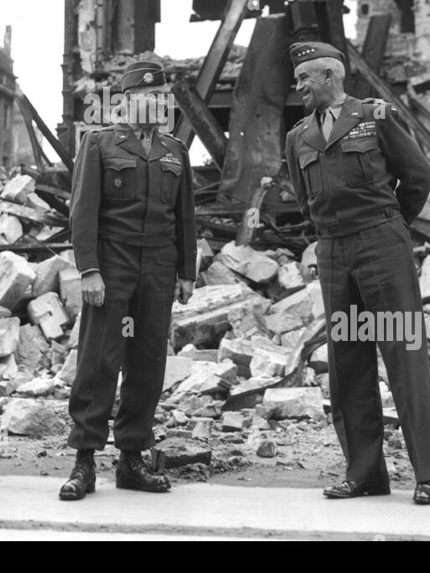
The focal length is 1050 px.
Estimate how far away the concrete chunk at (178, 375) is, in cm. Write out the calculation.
Edge pixels: (169, 355), (169, 391)
Actual size: about 27.9 cm
Apparent size = 391 - 355 = 36 px
Distance = focal length * actual size / apparent size = 1050 * 27.9 / 36 = 813.8 cm
